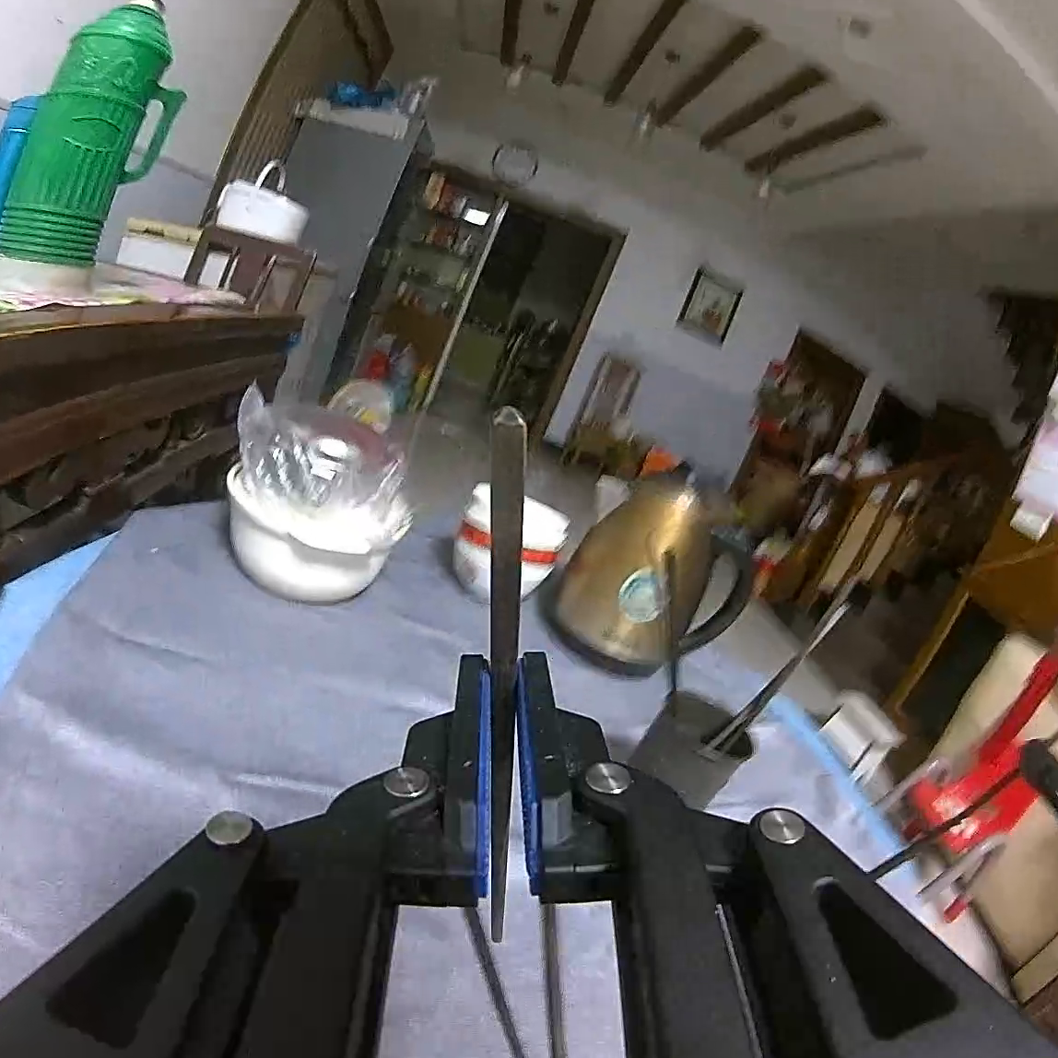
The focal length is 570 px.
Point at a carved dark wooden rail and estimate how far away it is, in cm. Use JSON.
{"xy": [133, 388], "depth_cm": 46.1}
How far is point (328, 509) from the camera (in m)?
0.461
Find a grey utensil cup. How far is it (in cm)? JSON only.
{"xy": [670, 754], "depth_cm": 35.4}
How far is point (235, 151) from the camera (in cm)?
193.3
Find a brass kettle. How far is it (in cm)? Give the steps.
Pixel: (604, 605)
Opposite edges: (586, 654), (718, 516)
Span in the image = √((718 - 586)² + (654 - 516)²) = 191 px
Real span ≈ 20.8 cm
Distance from the camera = focal length · real span / span in the image = 570 · 20.8 / 191 = 62.1 cm
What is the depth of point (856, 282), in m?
4.238
